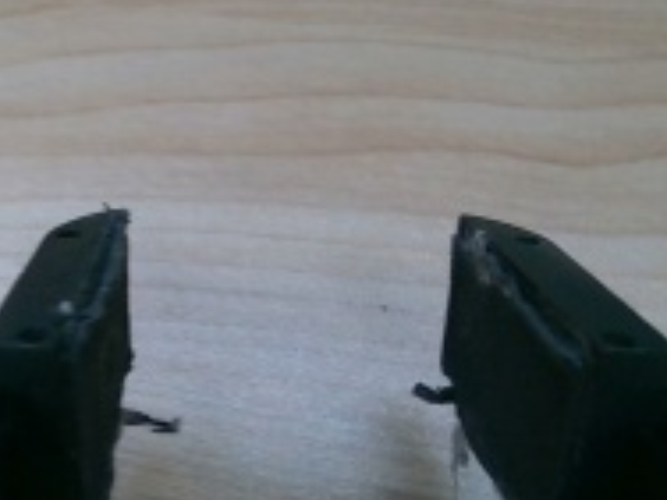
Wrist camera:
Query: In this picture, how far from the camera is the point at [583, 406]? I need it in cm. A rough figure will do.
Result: Roughly 7 centimetres.
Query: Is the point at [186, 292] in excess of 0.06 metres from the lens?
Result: Yes.
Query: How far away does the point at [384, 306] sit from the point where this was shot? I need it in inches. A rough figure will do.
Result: Roughly 5 inches.
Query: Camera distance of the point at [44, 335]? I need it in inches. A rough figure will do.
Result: Roughly 3 inches.
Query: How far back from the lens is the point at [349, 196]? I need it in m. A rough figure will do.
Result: Roughly 0.15 metres.
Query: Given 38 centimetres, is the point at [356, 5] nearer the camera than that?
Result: Yes.
